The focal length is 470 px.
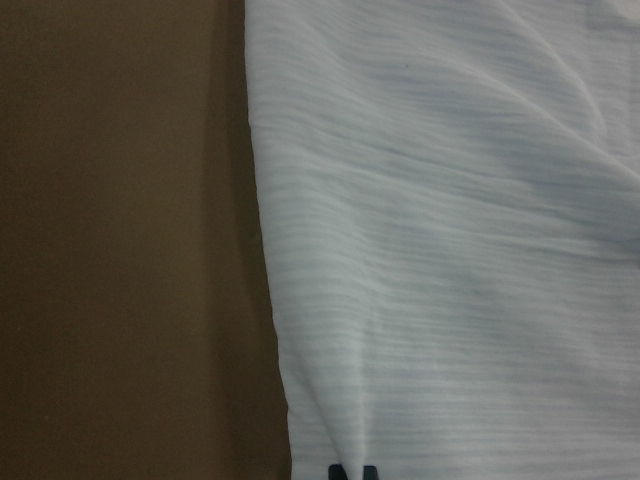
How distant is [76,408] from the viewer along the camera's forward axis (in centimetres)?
15.9

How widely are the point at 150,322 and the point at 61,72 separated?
107 mm

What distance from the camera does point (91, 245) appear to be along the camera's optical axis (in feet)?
0.56

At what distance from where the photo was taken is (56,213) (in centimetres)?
17.2

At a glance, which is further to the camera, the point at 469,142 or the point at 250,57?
the point at 469,142

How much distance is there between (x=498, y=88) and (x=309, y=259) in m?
0.13

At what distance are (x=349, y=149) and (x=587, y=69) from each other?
0.482 ft

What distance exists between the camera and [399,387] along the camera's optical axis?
0.18 meters

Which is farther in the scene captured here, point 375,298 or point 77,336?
point 375,298

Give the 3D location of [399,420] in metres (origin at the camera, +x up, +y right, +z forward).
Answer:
(-0.067, 0.030, 0.176)

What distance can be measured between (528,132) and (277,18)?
0.423 feet

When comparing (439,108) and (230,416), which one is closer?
(230,416)

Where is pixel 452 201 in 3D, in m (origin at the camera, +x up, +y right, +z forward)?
(0.018, 0.059, 0.208)

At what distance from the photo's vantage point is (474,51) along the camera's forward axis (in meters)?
0.23

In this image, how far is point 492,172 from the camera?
0.22 m

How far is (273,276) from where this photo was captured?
0.563ft

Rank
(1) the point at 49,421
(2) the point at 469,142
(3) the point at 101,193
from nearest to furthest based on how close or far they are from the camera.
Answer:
1. (1) the point at 49,421
2. (3) the point at 101,193
3. (2) the point at 469,142

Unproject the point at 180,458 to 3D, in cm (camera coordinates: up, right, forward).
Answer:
(-7.5, -4.9, 16.2)

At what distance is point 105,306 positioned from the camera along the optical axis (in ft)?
0.55

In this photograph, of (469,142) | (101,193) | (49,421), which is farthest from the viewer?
(469,142)

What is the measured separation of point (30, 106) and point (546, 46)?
24.2 cm

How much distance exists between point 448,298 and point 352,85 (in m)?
0.10

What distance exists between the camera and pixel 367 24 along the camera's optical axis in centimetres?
21.8
